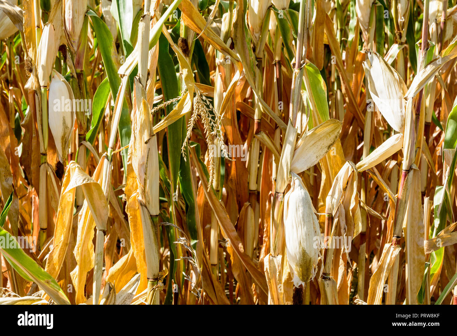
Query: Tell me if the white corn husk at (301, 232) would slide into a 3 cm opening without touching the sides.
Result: no
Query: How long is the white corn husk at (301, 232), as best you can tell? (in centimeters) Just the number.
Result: 21.5
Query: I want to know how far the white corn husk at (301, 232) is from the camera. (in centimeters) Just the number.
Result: 109.9
